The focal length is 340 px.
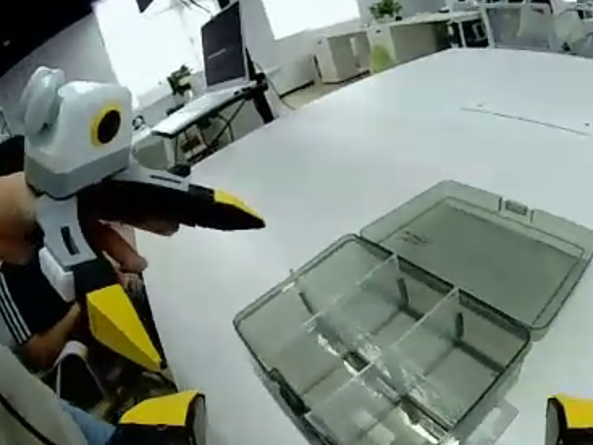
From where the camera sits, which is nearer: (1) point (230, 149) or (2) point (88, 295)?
(2) point (88, 295)

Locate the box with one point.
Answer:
[386,348]

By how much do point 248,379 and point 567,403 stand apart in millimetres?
226

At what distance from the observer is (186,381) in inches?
10.49

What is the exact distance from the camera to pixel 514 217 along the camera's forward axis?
245 millimetres

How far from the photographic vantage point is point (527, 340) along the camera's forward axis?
5.38 inches

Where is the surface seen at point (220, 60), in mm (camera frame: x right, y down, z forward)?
(-252, -494, 951)

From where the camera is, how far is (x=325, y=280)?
0.27 meters

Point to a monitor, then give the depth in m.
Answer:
(222, 29), 0.878 m

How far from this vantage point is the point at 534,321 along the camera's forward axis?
15.9 centimetres

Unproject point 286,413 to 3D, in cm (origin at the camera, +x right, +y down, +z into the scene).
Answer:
(-1.2, 13.0, 20.9)

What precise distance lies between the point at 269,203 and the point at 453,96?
0.43m

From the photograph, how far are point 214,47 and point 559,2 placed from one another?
6.772 ft

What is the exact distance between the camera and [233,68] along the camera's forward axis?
0.89 metres

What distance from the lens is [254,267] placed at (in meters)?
0.36

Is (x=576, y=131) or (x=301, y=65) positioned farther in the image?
(x=301, y=65)

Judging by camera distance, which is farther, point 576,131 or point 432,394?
point 576,131

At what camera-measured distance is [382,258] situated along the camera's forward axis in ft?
0.81

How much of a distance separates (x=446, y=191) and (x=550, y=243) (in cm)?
11.6

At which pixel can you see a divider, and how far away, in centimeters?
[422, 324], 17.0 centimeters
